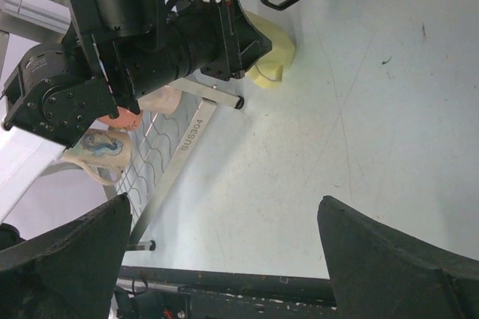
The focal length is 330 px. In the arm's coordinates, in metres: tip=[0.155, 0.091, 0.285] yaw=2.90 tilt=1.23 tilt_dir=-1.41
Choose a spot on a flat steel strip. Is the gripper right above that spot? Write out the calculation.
Flat steel strip: at (194, 131)
Spot straight below the gripper: (426, 208)
Error right in the image ≈ -0.318 m
Error up in the image ≈ 0.132 m
Image right, in the arm's axes = (cos(yaw), sin(yaw)) = (cos(2.90), sin(2.90)) = (-0.971, 0.239)
Image up, in the arm's axes = (-sin(yaw), cos(yaw)) = (-0.239, -0.971)
Move = error right * image right + error up * image up = -0.318 * (-0.971, 0.239) + 0.132 * (-0.239, -0.971) = (0.277, -0.204) m
Goal = tip + move = (0.155, 0.091) + (0.277, -0.204) = (0.432, -0.113) m
Length of the move = sqrt(0.277^2 + (-0.204)^2) = 0.344 m
Lined up (within 0.02 m)? 0.344 >= 0.02, so no
